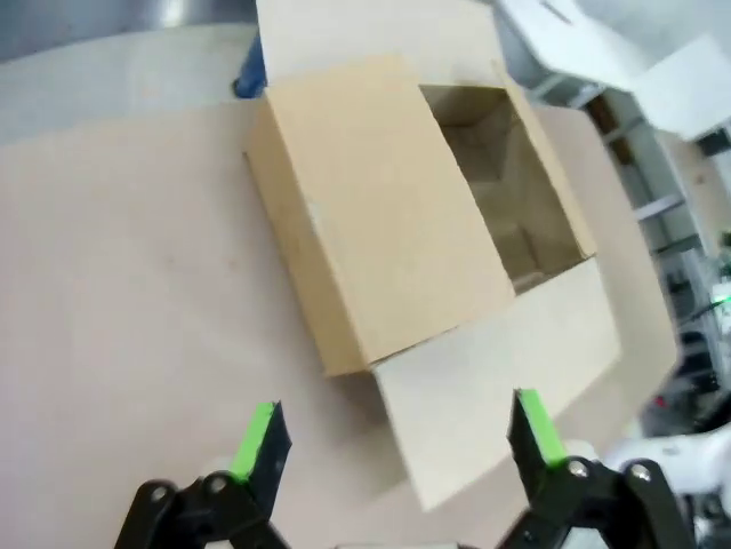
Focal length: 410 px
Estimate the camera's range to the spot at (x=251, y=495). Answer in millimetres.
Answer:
99 millimetres
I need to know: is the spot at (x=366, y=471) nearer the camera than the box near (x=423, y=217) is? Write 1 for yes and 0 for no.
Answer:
0
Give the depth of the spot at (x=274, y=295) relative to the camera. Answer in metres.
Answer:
0.39 metres
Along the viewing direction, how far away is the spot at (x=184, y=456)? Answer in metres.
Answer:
0.31 metres
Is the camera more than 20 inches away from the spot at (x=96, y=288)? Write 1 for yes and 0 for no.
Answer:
0
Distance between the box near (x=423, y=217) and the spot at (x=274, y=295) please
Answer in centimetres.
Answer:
16 centimetres
